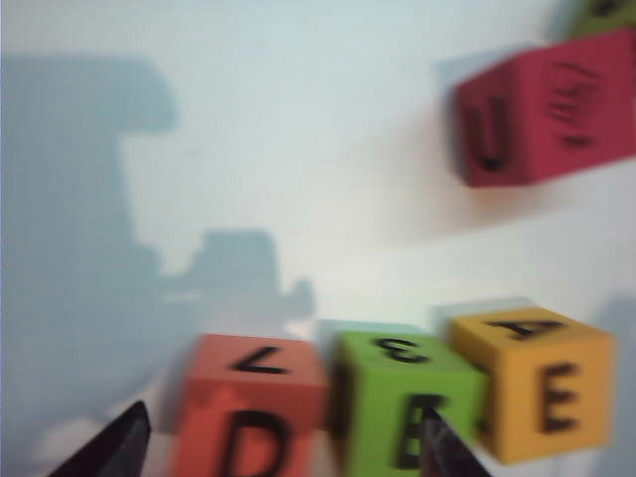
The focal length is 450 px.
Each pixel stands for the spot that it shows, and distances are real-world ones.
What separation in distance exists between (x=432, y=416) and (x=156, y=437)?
0.163 m

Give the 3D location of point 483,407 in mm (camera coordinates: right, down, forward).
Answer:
(68, 73, 197)

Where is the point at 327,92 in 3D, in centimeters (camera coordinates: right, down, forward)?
(0.0, -6.6, 20.4)

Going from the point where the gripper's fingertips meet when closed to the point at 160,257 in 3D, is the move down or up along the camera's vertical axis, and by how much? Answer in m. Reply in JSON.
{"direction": "up", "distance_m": 0.030}

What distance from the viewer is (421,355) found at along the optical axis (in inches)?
7.63

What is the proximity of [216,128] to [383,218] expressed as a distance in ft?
0.283

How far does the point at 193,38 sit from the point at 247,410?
153mm

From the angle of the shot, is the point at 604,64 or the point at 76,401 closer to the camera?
the point at 604,64

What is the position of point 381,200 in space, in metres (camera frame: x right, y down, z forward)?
(0.026, -0.019, 0.214)

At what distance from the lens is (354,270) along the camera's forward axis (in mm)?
216

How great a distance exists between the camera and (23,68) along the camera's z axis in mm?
183

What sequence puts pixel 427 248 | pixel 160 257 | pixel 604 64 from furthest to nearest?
pixel 427 248 → pixel 160 257 → pixel 604 64

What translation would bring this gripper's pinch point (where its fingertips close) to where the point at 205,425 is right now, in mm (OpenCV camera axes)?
(-33, 27, 64)

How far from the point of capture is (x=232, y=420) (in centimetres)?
16.0

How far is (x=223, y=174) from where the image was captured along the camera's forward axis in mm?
201

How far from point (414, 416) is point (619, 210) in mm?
158

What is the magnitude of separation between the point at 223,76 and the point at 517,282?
17.4cm

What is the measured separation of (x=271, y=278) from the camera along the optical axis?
20.9 centimetres

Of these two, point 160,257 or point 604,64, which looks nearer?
point 604,64

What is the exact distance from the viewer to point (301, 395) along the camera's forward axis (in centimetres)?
16.4

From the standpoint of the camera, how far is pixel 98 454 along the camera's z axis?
78mm

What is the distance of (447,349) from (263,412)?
90 millimetres

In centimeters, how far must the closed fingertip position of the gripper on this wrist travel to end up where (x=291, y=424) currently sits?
7.5

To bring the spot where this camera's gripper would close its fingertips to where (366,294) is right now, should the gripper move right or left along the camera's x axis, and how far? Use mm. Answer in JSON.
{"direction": "right", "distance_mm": 28}

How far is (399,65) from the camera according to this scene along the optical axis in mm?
208

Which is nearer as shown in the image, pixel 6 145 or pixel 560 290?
pixel 6 145

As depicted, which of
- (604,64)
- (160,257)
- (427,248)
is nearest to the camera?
(604,64)
